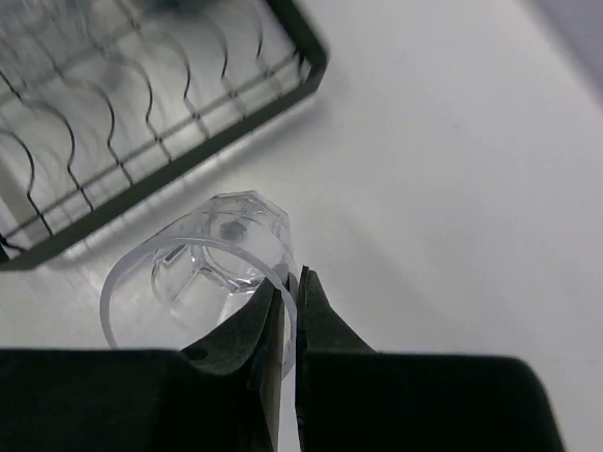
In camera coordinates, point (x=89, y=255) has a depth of 33 centimeters.
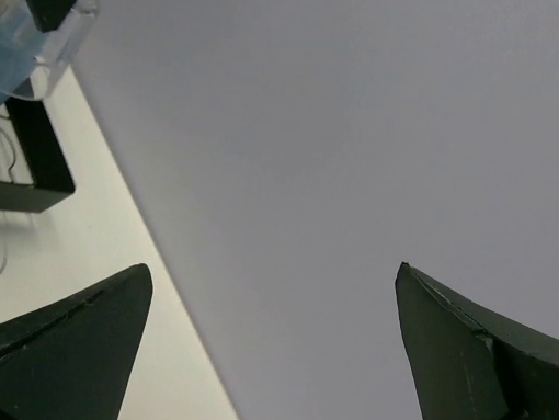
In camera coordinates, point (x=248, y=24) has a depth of 71 centimeters.
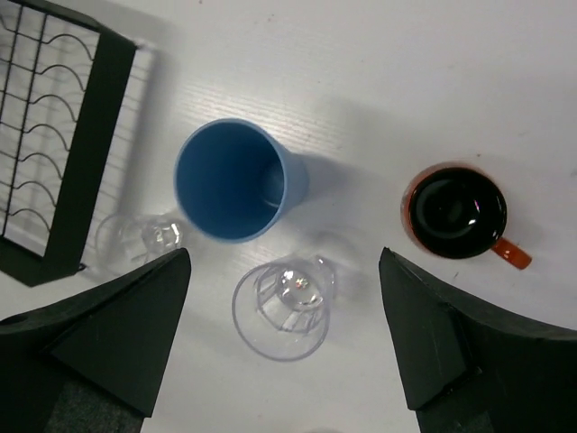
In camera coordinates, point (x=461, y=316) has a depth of 8 centimeters.
